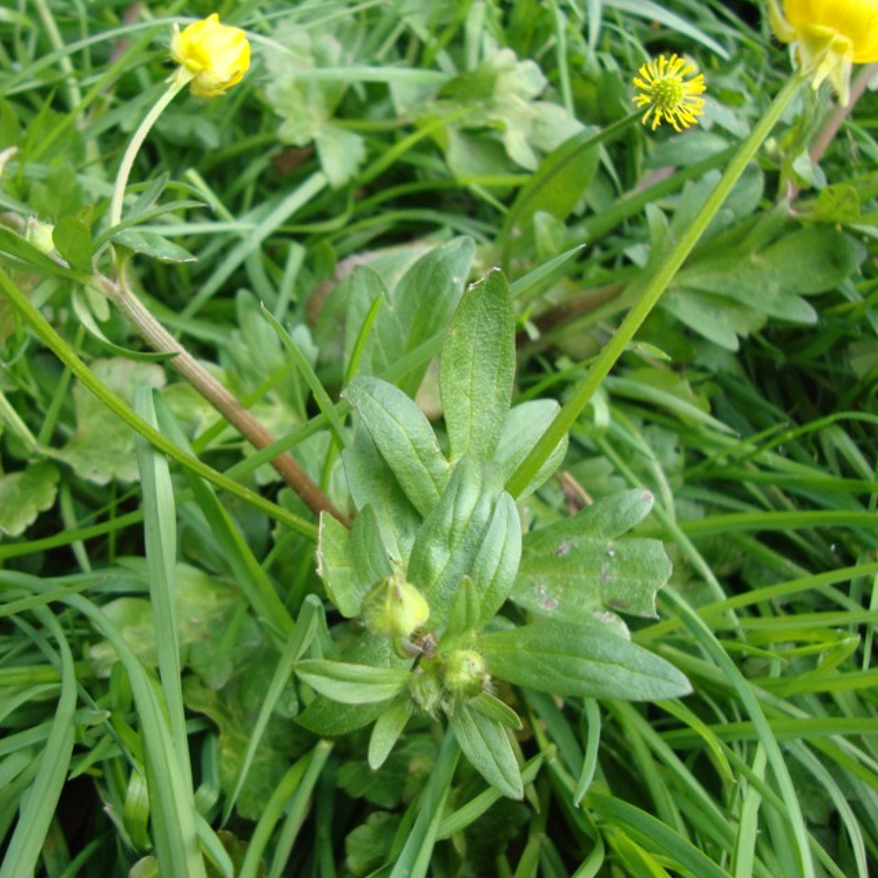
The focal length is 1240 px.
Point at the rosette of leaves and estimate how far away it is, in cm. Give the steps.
Location: (472, 566)
Edges: (452, 244), (505, 793)
Apparent size = √((505 - 452)² + (793 - 244)²) = 552 px
Actual size ≈ 7.3 cm
Distance = focal length · actual size / apparent size = 1240 · 7.3 / 552 = 16.4 cm
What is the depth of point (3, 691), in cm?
18.1
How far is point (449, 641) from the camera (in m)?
0.156
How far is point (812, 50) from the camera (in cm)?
15.2
